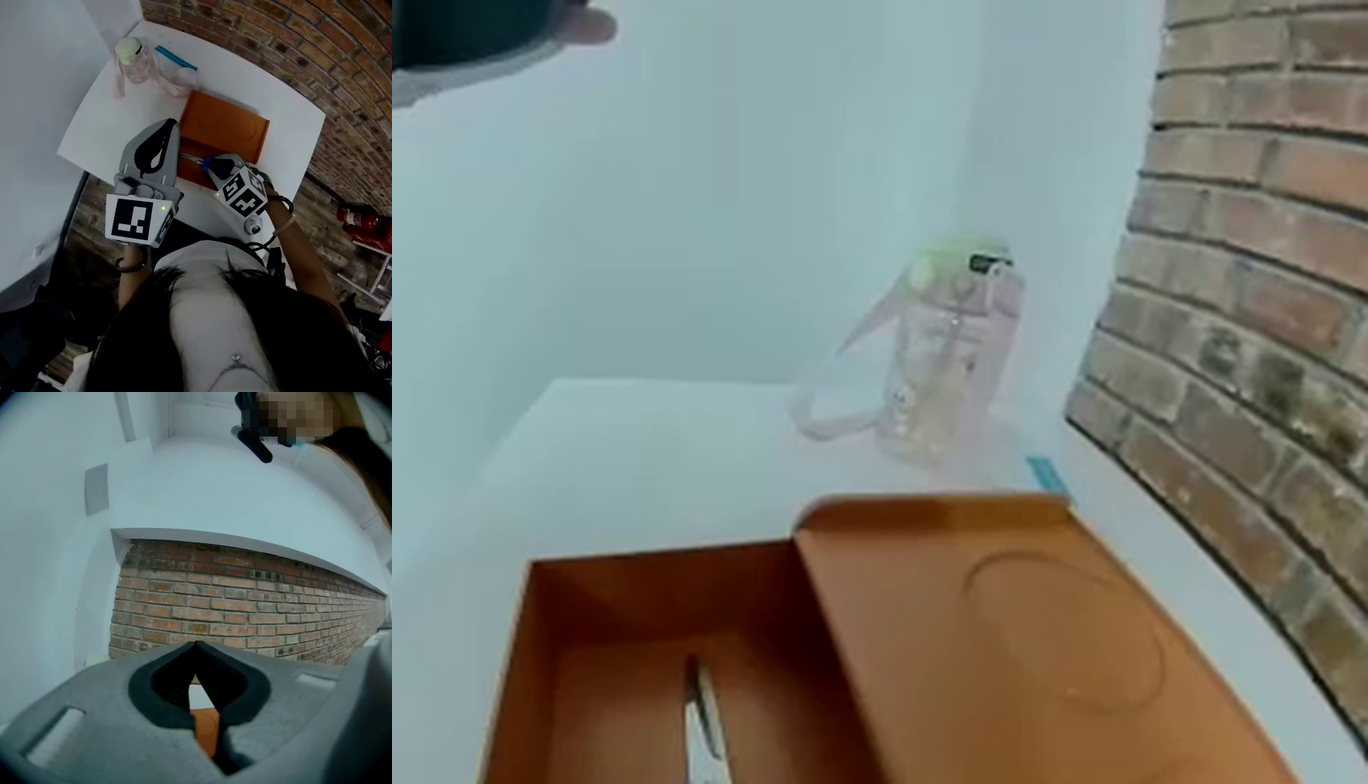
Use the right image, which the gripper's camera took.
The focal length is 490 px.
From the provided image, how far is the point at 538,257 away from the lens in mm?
484

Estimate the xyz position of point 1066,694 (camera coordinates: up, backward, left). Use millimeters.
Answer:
(-92, -141, -66)

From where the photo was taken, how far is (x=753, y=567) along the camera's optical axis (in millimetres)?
190

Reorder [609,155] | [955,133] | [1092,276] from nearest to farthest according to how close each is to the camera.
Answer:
[609,155] → [955,133] → [1092,276]

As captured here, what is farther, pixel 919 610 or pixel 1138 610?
pixel 1138 610

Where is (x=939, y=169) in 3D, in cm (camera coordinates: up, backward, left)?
(23.7, -55.1, -6.8)

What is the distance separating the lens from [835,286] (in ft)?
1.866

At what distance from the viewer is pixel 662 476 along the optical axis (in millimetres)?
329

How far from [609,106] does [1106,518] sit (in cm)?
61.2

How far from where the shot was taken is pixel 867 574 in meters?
0.176

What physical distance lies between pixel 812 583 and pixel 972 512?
3.29 inches

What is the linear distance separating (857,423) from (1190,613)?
315 millimetres

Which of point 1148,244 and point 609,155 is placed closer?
point 609,155

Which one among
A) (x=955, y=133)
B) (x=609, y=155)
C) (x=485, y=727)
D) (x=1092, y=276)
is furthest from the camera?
(x=1092, y=276)

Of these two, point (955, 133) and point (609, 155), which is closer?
point (609, 155)

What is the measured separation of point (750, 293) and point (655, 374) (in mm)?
144

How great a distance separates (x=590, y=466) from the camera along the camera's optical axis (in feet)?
1.052

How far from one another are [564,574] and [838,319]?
0.454 metres

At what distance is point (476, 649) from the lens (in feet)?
0.500

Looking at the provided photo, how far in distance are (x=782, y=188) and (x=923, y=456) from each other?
1.042 feet

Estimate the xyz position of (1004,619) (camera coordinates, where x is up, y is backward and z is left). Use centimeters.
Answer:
(-7.8, -16.9, -4.8)

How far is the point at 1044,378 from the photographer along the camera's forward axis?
63.6 centimetres

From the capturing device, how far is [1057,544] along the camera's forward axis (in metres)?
0.220
